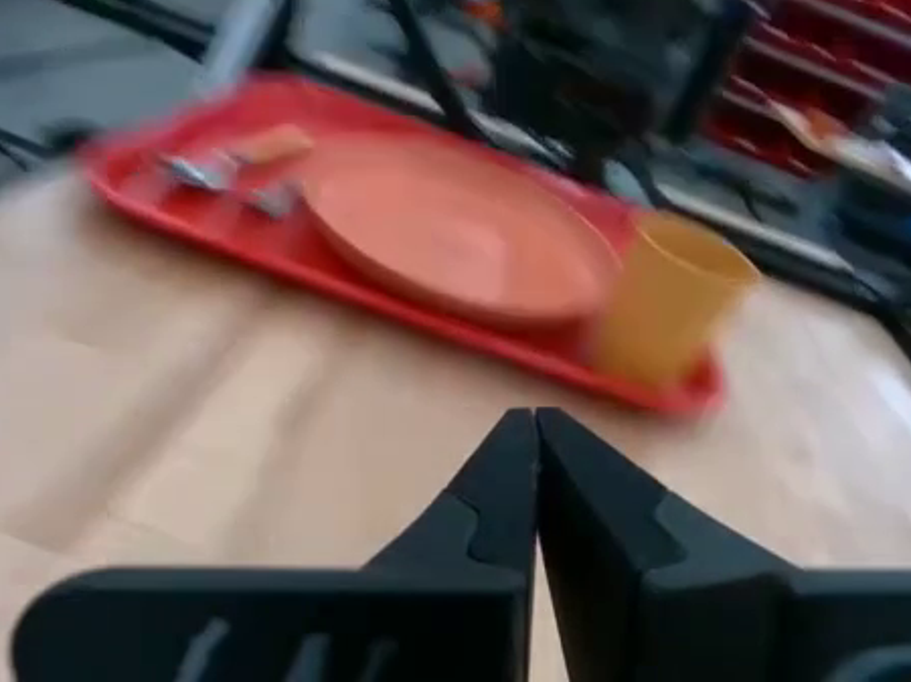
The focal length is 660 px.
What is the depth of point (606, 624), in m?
0.067
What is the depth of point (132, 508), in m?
0.247
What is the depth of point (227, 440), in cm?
28.9
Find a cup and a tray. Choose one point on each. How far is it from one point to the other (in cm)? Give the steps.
Cup: pixel (687, 278), depth ~ 36.3 cm
Tray: pixel (322, 274), depth ~ 38.7 cm
Gap in the image plane ~ 20.7 cm
Depth gap = 38.7 - 36.3 = 2.4 cm
Distance = sqrt(gap in the image plane**2 + depth gap**2) = sqrt(20.7**2 + 2.4**2) = 20.8 cm
